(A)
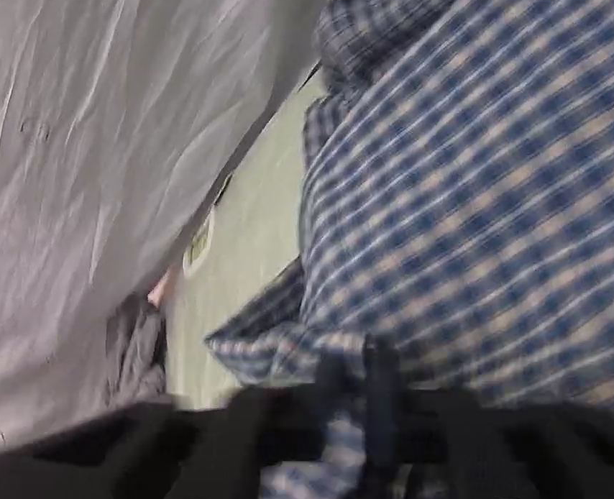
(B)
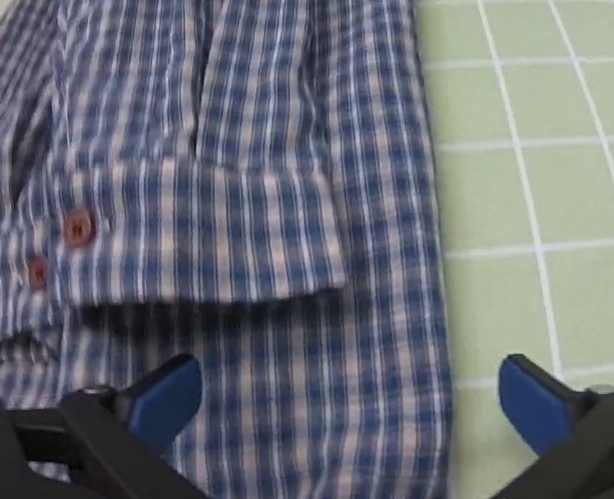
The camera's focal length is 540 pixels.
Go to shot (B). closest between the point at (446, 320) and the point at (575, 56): The point at (446, 320)
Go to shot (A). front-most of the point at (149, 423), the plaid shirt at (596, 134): The point at (149, 423)
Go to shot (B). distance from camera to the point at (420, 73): 21 centimetres
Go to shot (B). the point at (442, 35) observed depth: 23 centimetres
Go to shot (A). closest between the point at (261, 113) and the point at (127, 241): The point at (261, 113)
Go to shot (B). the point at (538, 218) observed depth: 18 centimetres
